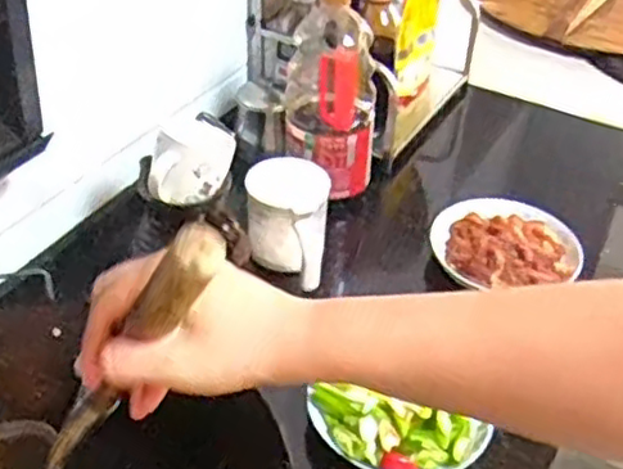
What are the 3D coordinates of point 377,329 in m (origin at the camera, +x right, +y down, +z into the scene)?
(0.032, 0.047, 0.404)

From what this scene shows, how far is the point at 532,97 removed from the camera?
52.78 inches

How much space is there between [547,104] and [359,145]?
464 millimetres

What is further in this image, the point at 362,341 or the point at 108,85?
the point at 108,85

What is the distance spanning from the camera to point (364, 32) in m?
0.967

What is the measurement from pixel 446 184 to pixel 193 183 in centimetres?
69.9

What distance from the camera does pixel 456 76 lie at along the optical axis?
4.318 ft

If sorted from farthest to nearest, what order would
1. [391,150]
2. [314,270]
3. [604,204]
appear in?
[604,204] → [391,150] → [314,270]

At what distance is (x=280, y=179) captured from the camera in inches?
37.32

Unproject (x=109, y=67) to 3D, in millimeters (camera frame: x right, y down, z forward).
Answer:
(-441, -366, 1769)

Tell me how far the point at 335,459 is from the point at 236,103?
0.567m

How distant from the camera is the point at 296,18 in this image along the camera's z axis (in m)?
1.129

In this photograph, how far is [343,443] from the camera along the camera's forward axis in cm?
74.9

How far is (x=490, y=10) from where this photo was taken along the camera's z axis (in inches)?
60.47

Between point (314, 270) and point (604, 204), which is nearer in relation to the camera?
point (314, 270)

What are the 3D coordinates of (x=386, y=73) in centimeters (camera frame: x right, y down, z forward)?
(9.7, -21.0, 106.5)

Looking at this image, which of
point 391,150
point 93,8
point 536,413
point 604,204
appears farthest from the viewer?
point 93,8

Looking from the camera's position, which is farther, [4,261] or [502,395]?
[4,261]

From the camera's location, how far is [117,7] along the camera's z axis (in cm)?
171.4

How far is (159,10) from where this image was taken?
174.7 centimetres

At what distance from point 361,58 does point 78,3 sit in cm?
92.4

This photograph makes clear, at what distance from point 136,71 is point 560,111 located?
937 mm

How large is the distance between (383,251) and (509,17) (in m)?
0.657
